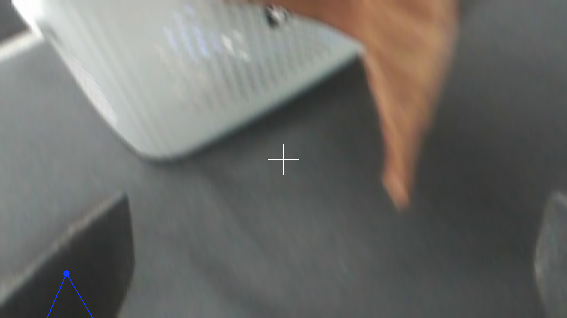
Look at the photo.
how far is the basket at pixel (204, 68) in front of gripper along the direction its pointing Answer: 9.4 inches
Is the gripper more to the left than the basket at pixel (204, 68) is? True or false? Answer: False
